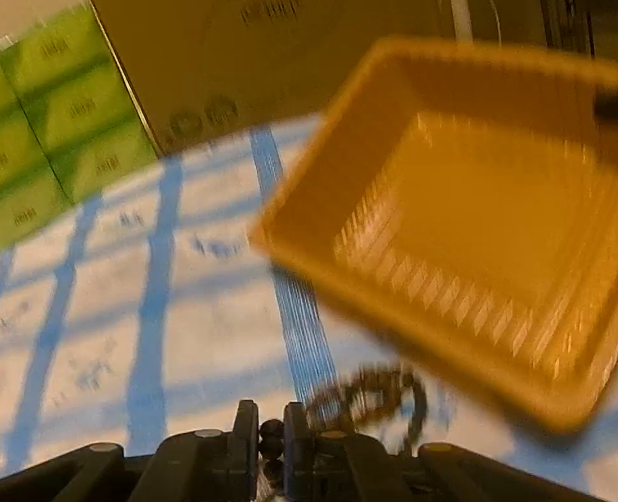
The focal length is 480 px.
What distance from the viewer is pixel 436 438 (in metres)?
0.246

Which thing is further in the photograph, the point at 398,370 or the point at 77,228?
the point at 77,228

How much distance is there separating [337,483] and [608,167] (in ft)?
0.968

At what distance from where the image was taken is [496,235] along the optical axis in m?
0.310

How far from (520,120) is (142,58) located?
0.434 meters

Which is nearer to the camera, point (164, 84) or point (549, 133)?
point (549, 133)

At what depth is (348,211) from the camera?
1.219ft

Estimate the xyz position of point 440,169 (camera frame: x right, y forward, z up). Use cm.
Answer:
(10.1, 35.8, 6.4)

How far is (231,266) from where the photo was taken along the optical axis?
0.404 m

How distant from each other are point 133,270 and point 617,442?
0.415 meters

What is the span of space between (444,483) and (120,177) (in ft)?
1.972

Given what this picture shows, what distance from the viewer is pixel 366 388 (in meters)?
0.281

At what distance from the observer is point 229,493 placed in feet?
0.296

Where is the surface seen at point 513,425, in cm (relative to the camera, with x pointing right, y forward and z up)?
(11.6, 23.9, -9.4)

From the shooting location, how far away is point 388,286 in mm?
334

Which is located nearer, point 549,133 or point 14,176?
point 549,133

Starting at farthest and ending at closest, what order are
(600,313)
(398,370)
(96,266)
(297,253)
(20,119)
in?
(20,119) → (96,266) → (297,253) → (398,370) → (600,313)

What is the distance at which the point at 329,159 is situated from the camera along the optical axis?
1.176 ft

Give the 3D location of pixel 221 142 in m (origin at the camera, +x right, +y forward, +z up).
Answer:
(-0.111, 0.603, 0.140)

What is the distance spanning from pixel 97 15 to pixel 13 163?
212 millimetres

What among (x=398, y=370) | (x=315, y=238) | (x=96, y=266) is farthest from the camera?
(x=96, y=266)

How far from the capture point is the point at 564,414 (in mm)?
181

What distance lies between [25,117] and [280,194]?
384 mm
